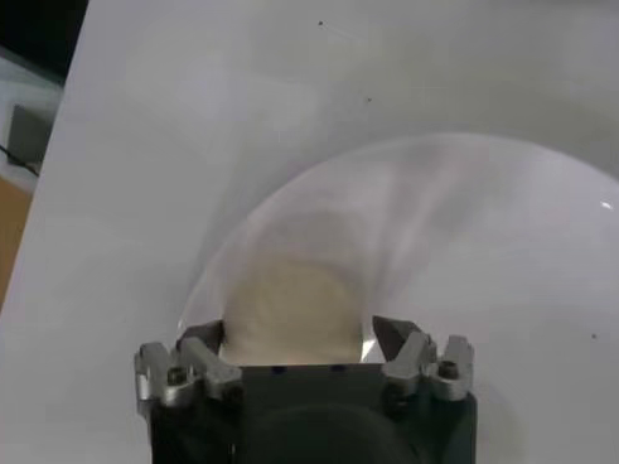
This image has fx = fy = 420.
Is the separation between the bun near 295,303 and the camera under 0.31 m? Yes or no?
Answer:
yes
Is the separation between the spot at 61,54 and the camera under 0.5 m? Yes or no?
Answer:
no
Is the separation between the spot at 491,72 and the camera under 0.1 m? Yes or no?
Answer:
no
Is the separation between the spot at 199,433 and the camera under 0.2 m? Yes or no?
Answer:
yes
Is the separation between the spot at 119,301 and the camera under 0.4 m? Yes or no?
Answer:
yes
Is the separation between the spot at 551,87 and the camera under 0.1 m? Yes or no?
Answer:
no
From the camera, how far is the spot at 233,174? I need it in m. Number only.
Answer:
0.266
